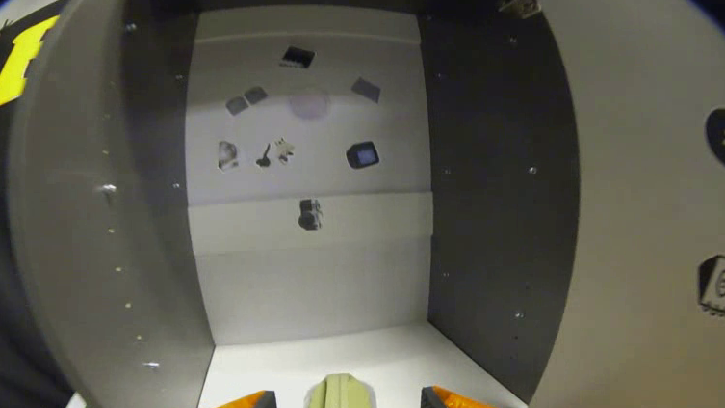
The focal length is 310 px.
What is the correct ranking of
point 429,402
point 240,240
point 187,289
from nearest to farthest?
point 429,402 < point 187,289 < point 240,240

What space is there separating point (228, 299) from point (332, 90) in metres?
0.380

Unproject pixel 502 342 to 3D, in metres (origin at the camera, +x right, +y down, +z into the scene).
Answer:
(0.165, 0.174, 0.295)

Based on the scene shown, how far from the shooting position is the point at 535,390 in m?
0.223

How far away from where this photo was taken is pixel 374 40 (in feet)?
1.469

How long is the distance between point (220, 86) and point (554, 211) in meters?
0.452

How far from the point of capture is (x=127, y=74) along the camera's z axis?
0.605ft

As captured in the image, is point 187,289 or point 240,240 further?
point 240,240

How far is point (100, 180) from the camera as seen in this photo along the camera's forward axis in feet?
0.517

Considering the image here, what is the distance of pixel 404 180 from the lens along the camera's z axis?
0.461 m

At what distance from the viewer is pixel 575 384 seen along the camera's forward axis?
6.63 inches

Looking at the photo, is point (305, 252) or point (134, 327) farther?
point (305, 252)

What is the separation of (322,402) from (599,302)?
0.874 ft

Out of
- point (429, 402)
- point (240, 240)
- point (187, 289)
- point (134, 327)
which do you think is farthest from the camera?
point (240, 240)

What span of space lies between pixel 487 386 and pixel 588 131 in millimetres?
325

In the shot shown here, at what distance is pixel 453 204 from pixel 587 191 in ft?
0.738

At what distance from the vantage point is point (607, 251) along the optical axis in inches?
6.75

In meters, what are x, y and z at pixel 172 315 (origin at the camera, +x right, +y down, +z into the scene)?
(-0.198, 0.125, 0.256)

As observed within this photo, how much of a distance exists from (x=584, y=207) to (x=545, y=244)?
0.068 m

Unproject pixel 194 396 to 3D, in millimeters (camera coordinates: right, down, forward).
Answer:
(-189, 238, 242)

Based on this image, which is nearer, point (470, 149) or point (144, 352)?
point (144, 352)

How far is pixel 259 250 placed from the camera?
1.318 feet

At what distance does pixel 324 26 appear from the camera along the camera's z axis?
1.400 feet
